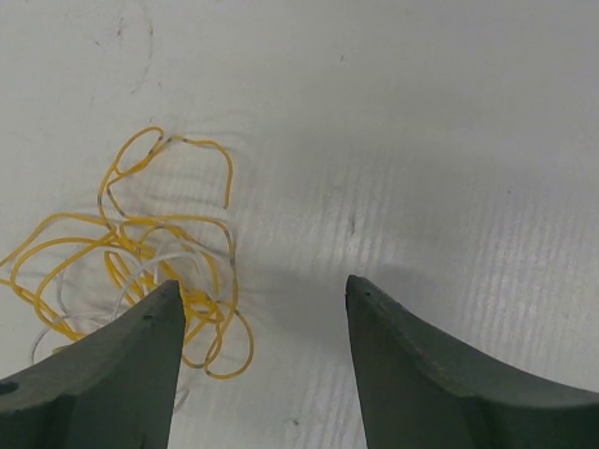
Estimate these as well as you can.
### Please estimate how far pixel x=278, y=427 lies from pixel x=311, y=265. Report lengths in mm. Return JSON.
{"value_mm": 68}

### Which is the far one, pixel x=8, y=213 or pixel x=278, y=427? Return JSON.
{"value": "pixel x=8, y=213"}

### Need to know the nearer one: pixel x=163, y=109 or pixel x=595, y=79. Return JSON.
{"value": "pixel x=595, y=79"}

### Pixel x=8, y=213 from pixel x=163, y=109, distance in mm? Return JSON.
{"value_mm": 96}

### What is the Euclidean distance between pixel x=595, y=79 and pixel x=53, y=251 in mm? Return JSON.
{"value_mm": 236}

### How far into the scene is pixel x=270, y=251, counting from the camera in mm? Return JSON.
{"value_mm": 210}

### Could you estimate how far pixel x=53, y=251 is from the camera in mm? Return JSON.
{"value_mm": 234}

